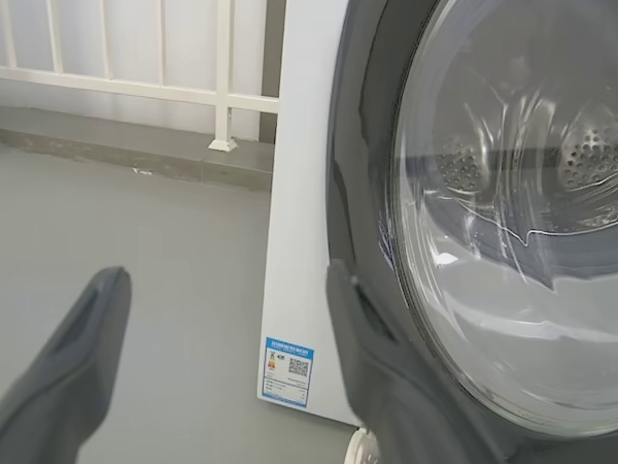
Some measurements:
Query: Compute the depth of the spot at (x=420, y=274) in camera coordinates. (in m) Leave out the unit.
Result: 0.537
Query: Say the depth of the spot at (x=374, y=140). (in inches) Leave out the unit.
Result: 18.8
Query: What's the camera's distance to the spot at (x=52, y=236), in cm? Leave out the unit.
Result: 104.7
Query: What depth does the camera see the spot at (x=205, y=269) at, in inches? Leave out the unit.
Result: 39.3
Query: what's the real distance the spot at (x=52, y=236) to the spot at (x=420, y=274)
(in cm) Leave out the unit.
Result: 83.4
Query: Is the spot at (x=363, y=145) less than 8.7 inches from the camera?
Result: No.
